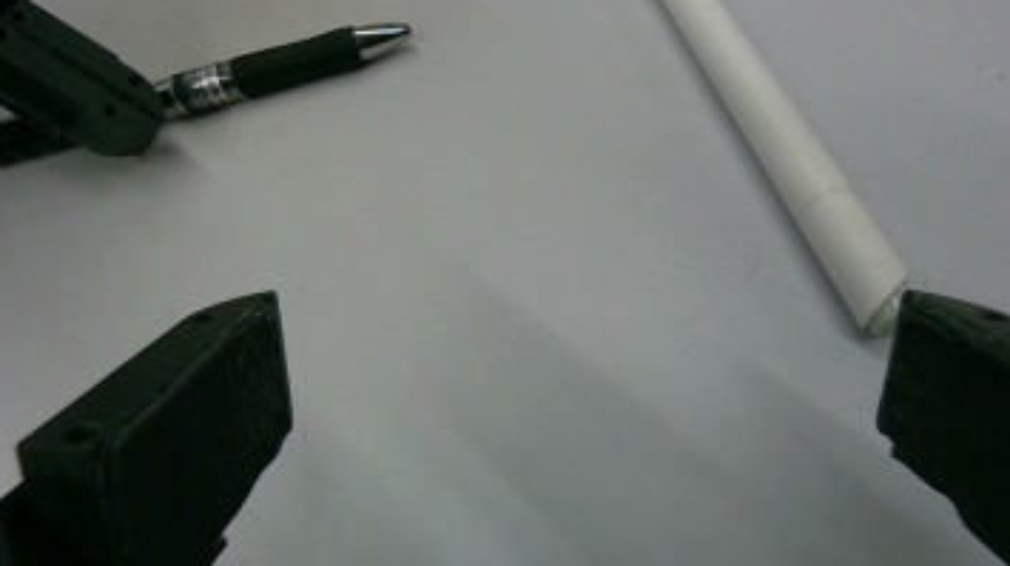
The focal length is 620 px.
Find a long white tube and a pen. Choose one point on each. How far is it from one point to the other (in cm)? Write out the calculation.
Long white tube: at (860, 260), depth ≈ 12.1 cm
Pen: at (263, 72), depth ≈ 18.0 cm
Difference in the image plane ≈ 15.3 cm
Depth difference = 18.0 - 12.1 = 5.9 cm
Distance = sqrt(difference in the image plane^2 + depth difference^2) = sqrt(15.3^2 + 5.9^2) = 16.4 cm
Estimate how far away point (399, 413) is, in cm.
13.2
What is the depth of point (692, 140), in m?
0.15
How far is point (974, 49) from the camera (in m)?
0.15
